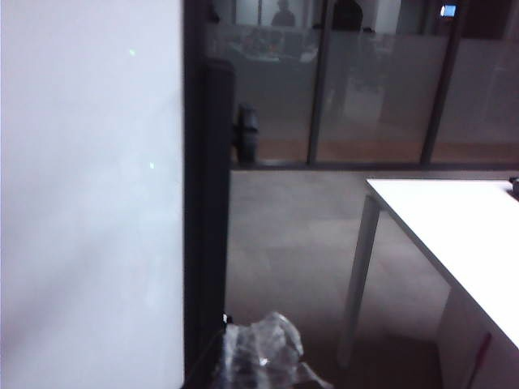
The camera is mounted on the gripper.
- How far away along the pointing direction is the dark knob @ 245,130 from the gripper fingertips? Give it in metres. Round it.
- 0.19 m
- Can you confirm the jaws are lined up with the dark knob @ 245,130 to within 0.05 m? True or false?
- true
